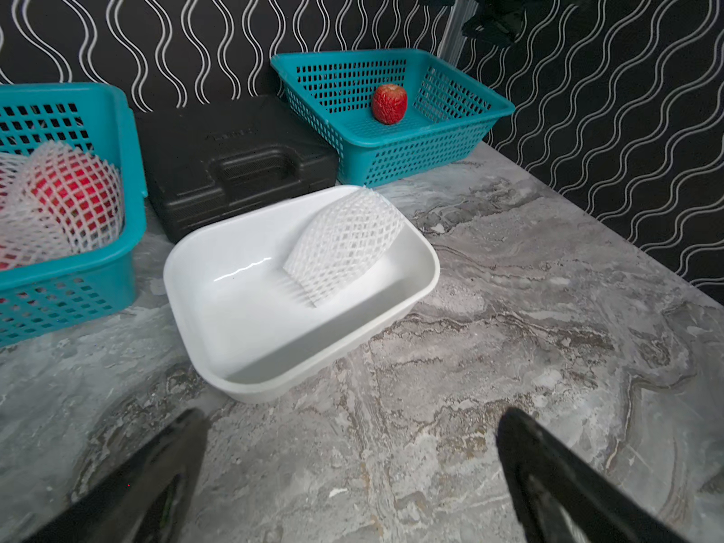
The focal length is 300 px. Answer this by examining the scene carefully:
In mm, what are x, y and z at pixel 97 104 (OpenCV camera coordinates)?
(-297, -175, 325)

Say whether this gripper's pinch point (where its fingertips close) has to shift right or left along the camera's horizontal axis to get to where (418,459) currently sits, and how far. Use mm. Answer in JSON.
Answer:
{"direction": "right", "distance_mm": 49}

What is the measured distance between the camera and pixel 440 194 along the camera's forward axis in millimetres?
505

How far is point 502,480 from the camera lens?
0.270 metres

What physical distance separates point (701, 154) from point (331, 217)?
1.834 ft

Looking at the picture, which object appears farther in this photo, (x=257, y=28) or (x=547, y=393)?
(x=257, y=28)

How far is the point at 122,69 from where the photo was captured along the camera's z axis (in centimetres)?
37.1

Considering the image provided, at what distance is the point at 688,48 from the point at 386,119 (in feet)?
1.444

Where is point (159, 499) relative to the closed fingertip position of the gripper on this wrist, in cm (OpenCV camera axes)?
(-4.9, 0.8, -2.0)

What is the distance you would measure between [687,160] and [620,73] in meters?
0.162

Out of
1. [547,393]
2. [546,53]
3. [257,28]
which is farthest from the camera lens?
[546,53]

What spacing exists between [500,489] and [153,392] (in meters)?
0.300

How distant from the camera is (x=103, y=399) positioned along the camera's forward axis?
24.4cm

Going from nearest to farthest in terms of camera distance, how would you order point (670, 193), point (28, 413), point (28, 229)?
point (28, 413)
point (28, 229)
point (670, 193)

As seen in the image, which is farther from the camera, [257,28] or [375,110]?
[375,110]

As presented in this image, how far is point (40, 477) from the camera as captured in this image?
0.211 meters

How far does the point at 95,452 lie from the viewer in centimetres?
22.5

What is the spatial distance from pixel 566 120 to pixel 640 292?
317 millimetres

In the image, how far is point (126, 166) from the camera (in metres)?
0.257

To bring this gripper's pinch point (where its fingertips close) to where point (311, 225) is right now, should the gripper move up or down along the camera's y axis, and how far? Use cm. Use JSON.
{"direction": "up", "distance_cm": 9.2}

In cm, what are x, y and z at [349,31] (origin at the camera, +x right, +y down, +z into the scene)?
(-2.3, -40.6, 53.0)

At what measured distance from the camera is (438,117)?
631mm

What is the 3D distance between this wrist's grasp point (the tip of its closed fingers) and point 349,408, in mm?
194

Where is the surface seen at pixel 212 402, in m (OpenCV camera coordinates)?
(-0.127, 0.103, 0.260)

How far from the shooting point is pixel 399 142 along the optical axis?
15.84 inches

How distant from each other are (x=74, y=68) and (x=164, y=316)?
31.1 cm

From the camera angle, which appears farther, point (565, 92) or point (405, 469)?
point (565, 92)
